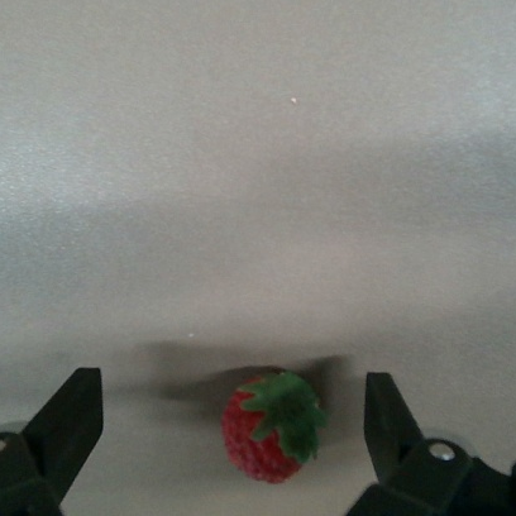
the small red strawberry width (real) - 3.3 cm
